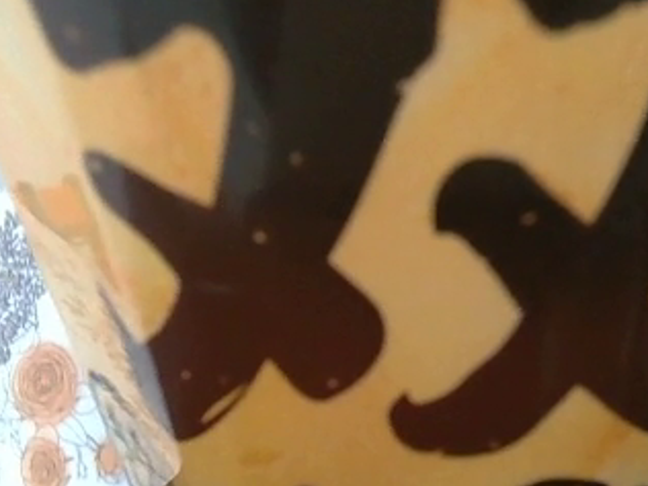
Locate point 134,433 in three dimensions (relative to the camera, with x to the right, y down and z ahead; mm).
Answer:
(-15, 16, 67)

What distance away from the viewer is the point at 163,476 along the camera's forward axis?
67 millimetres

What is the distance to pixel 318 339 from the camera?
0.05m

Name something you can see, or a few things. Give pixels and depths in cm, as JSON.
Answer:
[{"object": "yellow bottle", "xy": [474, 357], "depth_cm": 5.2}]

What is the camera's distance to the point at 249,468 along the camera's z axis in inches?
2.35

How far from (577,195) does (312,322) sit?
0.02m

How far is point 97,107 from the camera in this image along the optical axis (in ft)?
0.17

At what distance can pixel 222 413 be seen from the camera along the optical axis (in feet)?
0.19

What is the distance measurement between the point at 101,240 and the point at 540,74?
1.19 inches

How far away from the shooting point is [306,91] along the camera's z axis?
0.05m

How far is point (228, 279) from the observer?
0.05 m

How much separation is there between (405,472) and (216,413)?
0.047 ft

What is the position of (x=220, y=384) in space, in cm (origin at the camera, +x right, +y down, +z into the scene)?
(-0.7, 1.0, 5.7)

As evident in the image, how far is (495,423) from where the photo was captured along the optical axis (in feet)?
0.18
